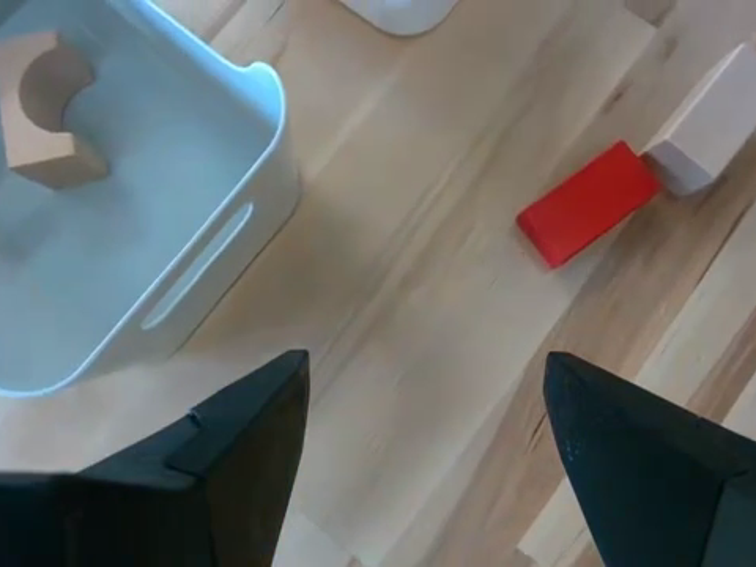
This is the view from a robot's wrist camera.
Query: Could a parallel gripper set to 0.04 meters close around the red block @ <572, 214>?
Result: yes
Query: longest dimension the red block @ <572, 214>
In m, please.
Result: 0.064 meters
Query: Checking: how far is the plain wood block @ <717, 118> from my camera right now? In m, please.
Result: 0.223 meters
